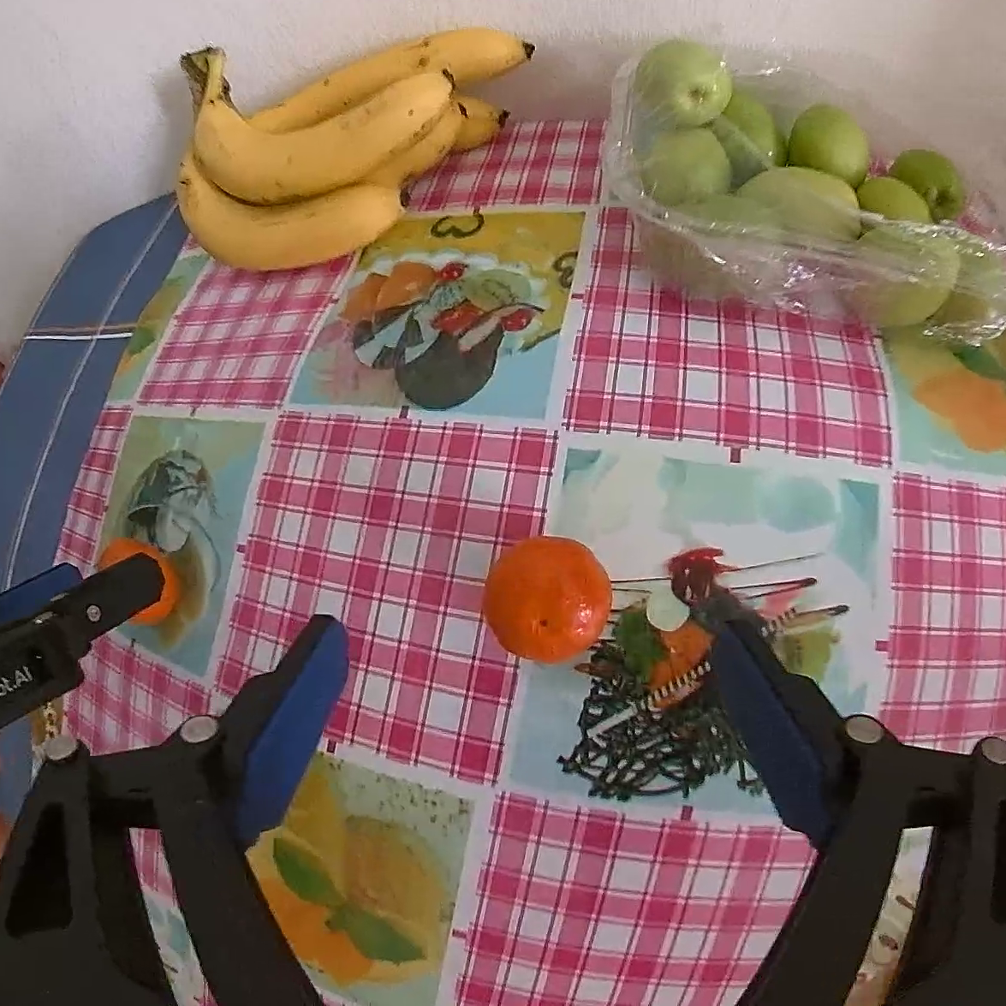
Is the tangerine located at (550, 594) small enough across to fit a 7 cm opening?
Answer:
Yes.
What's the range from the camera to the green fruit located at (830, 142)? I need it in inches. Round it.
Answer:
7 in.
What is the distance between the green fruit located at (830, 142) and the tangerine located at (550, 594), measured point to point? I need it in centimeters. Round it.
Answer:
23 cm.
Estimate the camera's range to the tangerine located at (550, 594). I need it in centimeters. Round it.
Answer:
14 cm.
